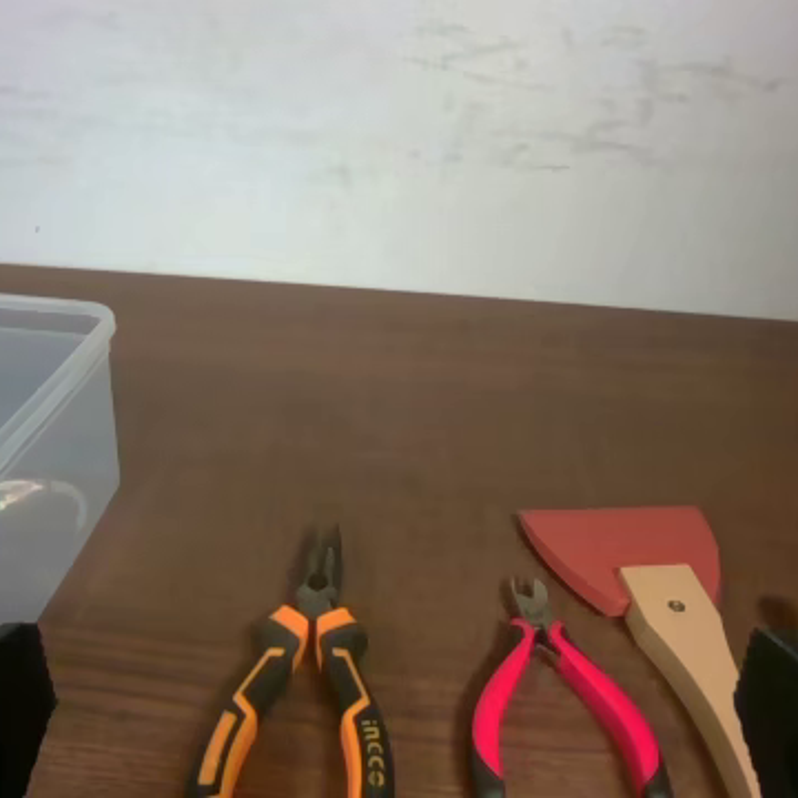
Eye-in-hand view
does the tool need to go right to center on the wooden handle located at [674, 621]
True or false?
True
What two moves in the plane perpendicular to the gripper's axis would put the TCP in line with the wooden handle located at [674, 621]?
Right by 12.0 centimetres, then down by 14.0 centimetres
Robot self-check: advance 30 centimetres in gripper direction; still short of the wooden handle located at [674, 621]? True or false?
False
